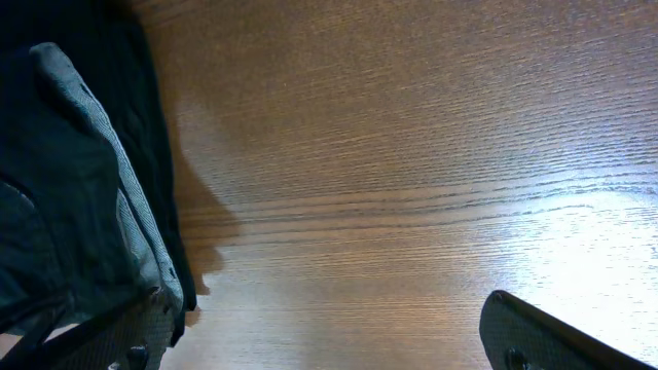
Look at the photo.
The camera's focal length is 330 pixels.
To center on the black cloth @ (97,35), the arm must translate left.
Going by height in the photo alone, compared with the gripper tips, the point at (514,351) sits lower.
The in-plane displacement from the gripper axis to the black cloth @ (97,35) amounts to 158mm to the left and 70mm up.
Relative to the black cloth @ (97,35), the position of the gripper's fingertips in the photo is lower.
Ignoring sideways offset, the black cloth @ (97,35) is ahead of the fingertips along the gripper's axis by 175mm.
